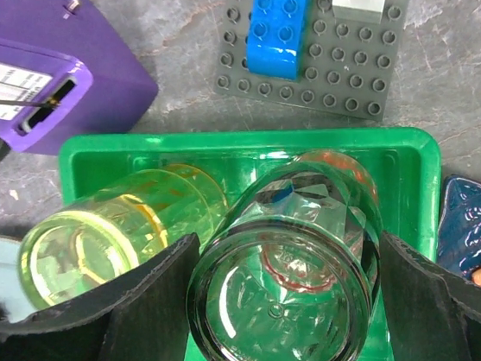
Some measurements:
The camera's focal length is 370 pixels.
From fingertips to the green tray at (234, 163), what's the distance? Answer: It's 157 millimetres.
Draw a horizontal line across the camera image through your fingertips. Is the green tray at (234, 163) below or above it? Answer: The green tray at (234, 163) appears above the fingertips in the camera image.
